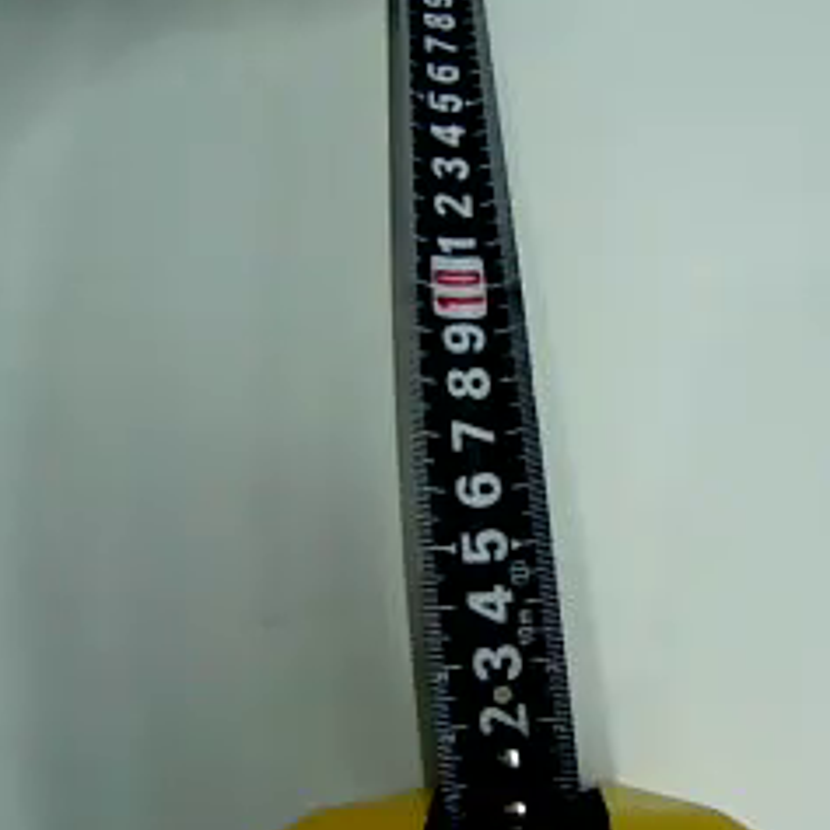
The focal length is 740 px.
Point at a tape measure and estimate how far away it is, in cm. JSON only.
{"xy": [485, 572], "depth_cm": 12.3}
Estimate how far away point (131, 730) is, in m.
0.131
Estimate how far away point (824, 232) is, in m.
0.154
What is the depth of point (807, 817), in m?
0.121
